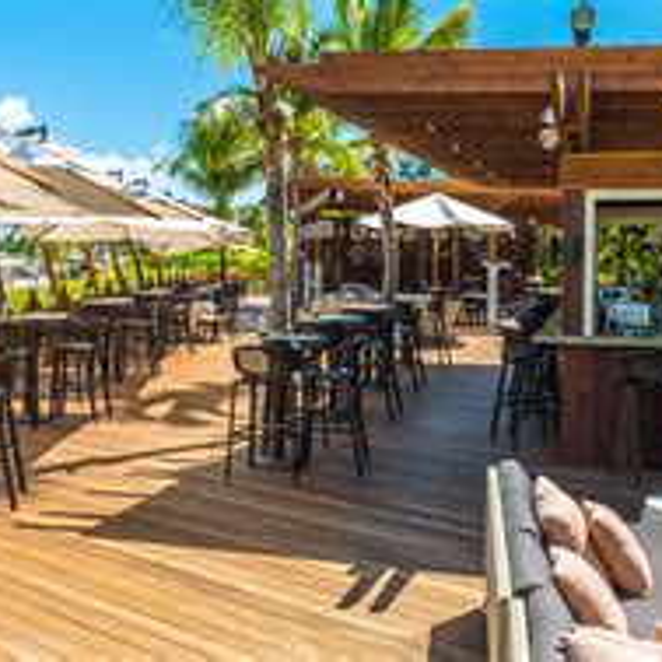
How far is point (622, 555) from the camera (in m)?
3.842
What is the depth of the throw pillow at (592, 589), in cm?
308.0
